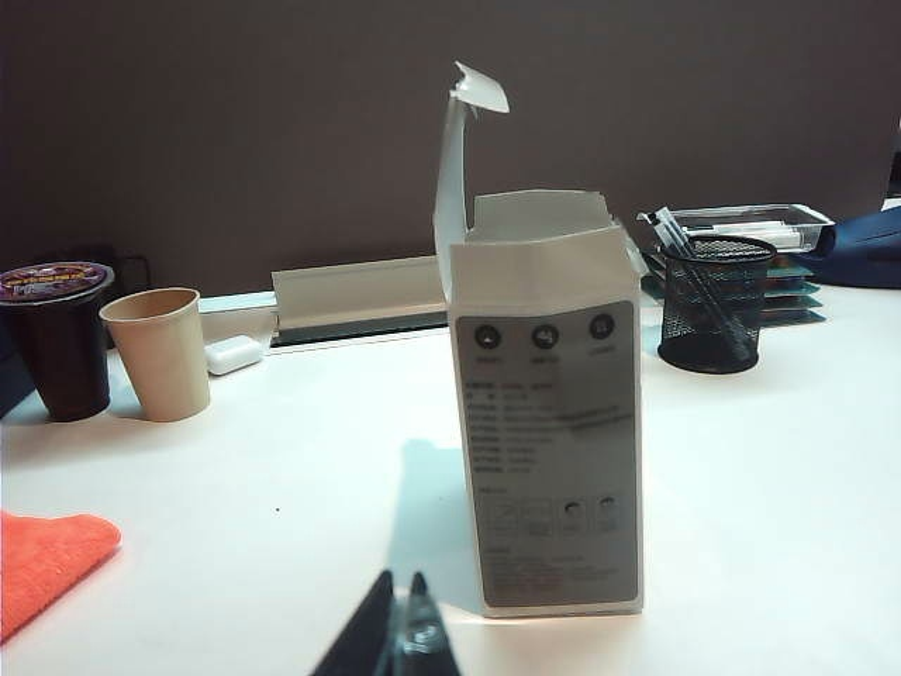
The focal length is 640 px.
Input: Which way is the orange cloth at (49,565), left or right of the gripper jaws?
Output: Left.
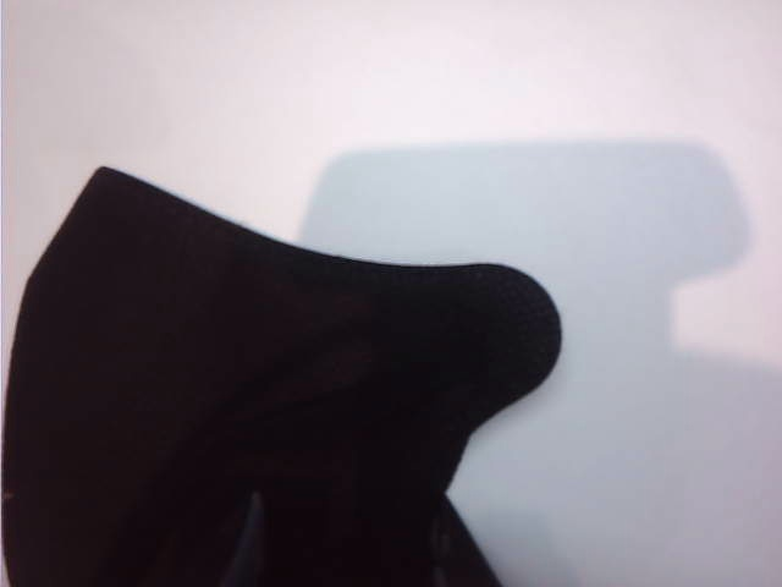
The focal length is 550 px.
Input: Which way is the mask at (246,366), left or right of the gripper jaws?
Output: Left.
